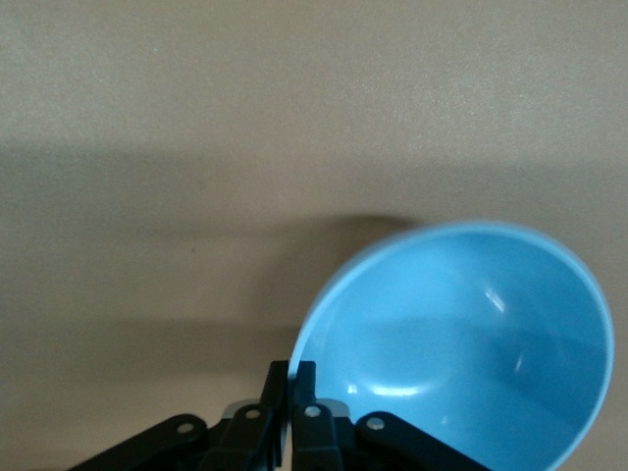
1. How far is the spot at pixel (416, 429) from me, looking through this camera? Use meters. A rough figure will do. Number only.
0.11
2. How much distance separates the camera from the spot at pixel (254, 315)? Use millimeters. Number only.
194
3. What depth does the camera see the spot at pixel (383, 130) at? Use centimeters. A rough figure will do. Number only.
18
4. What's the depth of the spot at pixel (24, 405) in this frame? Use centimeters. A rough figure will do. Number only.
19
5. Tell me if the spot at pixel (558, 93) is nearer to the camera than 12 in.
Yes
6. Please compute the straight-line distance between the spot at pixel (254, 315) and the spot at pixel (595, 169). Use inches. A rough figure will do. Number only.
7
